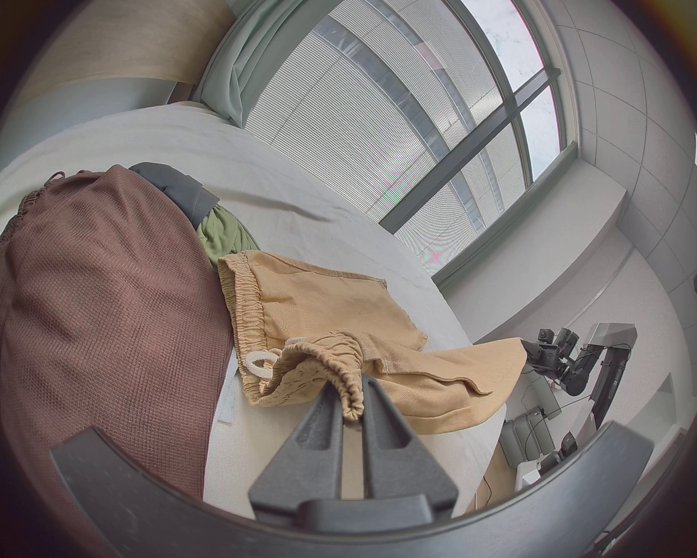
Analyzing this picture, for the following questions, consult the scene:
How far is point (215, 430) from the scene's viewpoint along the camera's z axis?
0.11 m

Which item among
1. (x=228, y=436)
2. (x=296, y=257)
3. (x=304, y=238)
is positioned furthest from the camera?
(x=304, y=238)

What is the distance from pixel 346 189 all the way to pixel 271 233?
3.430 ft

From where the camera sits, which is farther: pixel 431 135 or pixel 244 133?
pixel 431 135

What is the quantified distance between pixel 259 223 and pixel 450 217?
1.72 m

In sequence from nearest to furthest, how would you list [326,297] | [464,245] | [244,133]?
[326,297]
[244,133]
[464,245]

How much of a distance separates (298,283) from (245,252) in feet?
0.32

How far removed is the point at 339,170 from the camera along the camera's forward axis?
3.685ft

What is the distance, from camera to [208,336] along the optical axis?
14.9 centimetres

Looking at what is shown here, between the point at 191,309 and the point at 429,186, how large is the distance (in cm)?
159.0

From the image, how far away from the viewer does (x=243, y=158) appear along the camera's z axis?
0.48 m

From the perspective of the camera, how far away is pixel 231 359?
160 millimetres

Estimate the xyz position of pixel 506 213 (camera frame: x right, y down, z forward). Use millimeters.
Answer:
(1697, -709, 1578)

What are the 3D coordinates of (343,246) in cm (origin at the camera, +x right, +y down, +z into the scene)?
(-1.5, -10.2, 56.4)

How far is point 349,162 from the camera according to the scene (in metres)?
1.10

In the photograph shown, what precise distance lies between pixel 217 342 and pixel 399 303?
51.4cm

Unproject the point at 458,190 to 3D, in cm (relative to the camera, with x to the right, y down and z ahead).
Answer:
(94.5, -76.4, 137.1)

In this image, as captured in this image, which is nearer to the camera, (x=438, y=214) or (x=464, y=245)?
(x=438, y=214)

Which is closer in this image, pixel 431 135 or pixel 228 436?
pixel 228 436

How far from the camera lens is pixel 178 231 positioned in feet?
0.54

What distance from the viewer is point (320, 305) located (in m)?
0.29

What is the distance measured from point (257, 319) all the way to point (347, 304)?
0.19 meters

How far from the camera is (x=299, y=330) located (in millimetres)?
209
